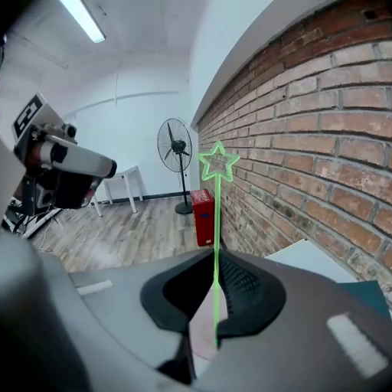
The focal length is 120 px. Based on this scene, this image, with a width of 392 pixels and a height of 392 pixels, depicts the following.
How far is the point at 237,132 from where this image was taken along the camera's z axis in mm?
603

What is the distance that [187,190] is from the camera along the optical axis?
2521mm

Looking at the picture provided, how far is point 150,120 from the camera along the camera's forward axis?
1.942 meters

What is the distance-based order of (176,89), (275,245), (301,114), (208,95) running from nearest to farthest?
(301,114) → (275,245) → (208,95) → (176,89)

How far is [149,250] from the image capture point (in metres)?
1.229

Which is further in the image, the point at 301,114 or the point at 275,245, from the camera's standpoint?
the point at 275,245

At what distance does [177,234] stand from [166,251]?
0.954 ft

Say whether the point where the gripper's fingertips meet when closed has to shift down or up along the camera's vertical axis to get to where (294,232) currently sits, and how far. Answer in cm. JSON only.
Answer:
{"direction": "down", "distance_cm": 7.5}

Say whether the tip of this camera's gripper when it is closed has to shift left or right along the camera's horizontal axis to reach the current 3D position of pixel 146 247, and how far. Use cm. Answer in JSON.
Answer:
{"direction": "left", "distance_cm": 59.6}

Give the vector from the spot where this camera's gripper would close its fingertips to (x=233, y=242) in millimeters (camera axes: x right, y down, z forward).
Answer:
(282, 332, 767)

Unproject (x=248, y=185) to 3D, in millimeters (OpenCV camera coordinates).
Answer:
(274, -55, 563)

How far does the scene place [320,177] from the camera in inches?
7.49

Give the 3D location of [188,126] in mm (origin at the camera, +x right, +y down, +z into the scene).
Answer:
(-173, -1309, 2015)

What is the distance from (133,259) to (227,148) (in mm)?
1395

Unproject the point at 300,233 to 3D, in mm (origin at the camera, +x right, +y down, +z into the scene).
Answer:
(324, 122, 265)

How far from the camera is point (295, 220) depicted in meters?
0.283

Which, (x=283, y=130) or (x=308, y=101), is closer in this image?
(x=308, y=101)

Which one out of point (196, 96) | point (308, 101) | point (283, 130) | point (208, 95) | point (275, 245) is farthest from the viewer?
point (196, 96)

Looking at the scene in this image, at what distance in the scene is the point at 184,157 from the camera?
1.727m

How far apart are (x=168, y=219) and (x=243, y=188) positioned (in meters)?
1.440

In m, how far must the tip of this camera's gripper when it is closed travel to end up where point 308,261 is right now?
0.289

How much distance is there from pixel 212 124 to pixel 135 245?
1619mm

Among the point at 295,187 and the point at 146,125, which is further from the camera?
the point at 146,125

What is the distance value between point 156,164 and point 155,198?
75.6 cm

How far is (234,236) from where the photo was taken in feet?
2.786

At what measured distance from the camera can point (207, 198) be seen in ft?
3.579

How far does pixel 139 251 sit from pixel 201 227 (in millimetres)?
776
